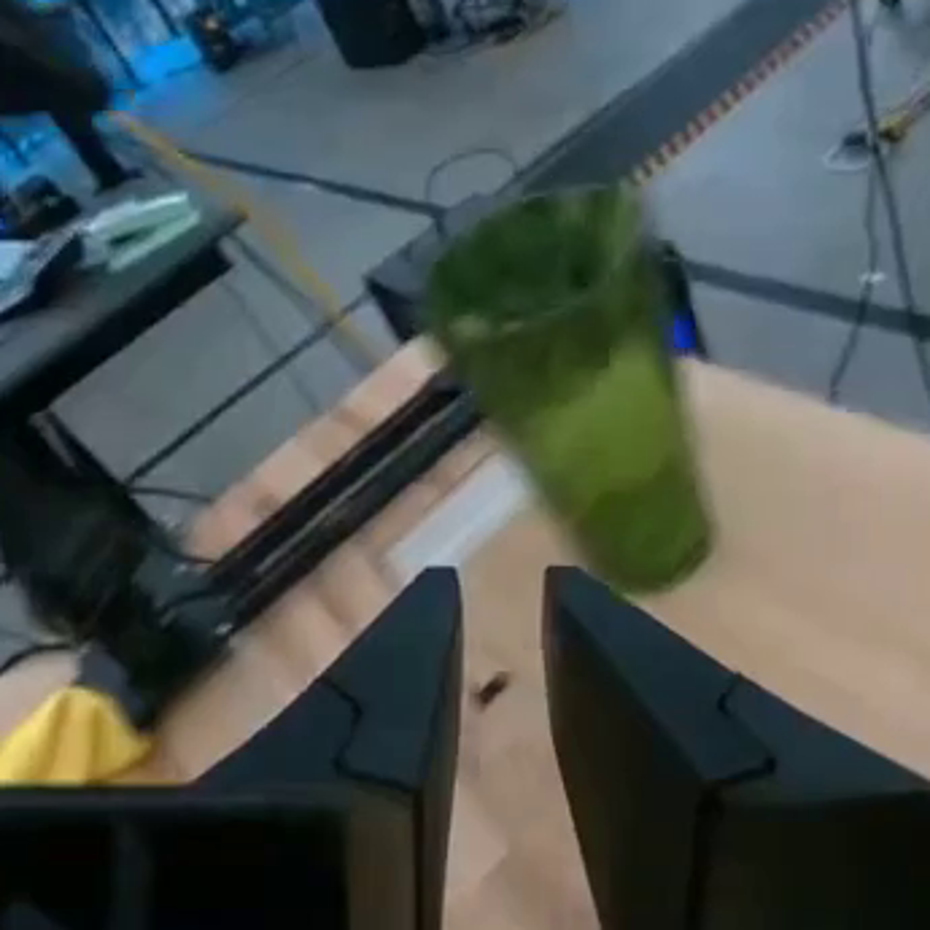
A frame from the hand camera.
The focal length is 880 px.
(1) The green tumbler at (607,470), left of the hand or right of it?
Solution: Right.
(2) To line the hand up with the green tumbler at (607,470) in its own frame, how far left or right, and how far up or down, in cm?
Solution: Right: 5.7 cm, down: 7.1 cm.
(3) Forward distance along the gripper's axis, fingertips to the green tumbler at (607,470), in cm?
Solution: 22.1 cm.
